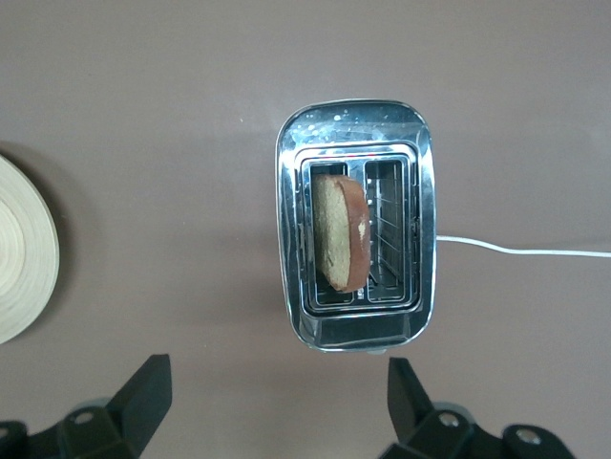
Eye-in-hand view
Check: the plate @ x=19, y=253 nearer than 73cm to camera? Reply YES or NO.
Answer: YES
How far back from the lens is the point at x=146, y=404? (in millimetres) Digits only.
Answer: 127
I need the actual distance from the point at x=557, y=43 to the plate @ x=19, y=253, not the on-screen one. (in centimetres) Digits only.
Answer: 81.8
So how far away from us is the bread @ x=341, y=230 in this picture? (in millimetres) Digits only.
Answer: 330
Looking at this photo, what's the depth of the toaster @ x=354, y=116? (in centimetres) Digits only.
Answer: 34.5
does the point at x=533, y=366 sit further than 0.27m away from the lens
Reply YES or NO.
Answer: YES
